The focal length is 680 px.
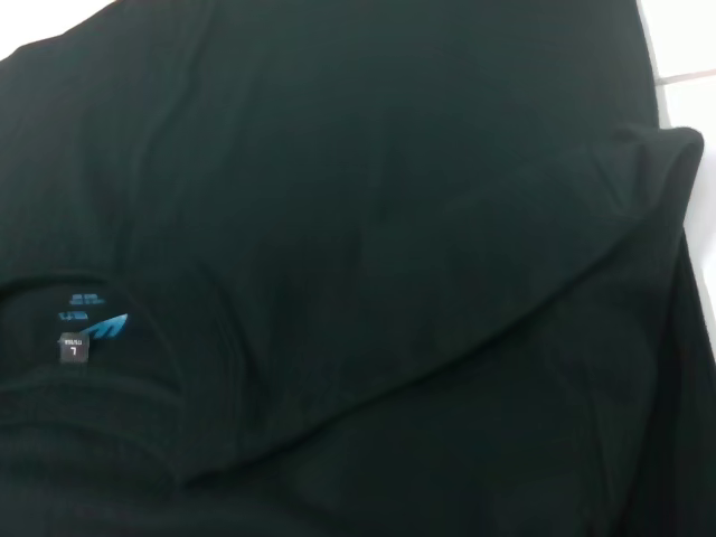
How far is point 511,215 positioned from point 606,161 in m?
0.042

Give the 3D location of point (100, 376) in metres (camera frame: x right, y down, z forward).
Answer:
(-0.124, 0.050, 0.319)

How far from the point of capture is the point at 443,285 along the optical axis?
0.270 m

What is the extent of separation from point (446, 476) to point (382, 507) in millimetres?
25

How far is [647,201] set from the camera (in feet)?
0.834

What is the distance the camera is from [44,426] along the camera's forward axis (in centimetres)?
31.7

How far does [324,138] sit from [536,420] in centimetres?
18.3

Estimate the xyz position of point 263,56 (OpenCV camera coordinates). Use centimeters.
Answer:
(-6.0, -12.7, 40.4)

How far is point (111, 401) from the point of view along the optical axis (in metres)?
0.308

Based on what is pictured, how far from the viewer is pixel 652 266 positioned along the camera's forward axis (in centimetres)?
24.3

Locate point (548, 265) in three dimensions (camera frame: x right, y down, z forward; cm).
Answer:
(6.9, -0.2, 25.5)

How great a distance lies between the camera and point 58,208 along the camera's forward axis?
406mm

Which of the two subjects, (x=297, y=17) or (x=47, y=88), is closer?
(x=297, y=17)

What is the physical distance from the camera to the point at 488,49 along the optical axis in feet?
1.087

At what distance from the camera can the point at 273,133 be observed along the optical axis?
0.364 meters

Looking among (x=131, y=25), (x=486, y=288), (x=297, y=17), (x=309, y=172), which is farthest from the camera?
(x=131, y=25)

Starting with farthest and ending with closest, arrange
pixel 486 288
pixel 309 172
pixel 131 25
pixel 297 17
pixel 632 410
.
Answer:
1. pixel 131 25
2. pixel 297 17
3. pixel 309 172
4. pixel 486 288
5. pixel 632 410

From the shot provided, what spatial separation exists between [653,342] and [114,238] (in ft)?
0.891

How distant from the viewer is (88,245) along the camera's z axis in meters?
0.373

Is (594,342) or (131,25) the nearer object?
(594,342)

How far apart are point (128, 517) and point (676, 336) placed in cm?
21.7

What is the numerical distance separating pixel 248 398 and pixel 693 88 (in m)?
0.219

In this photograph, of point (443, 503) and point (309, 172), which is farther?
point (309, 172)
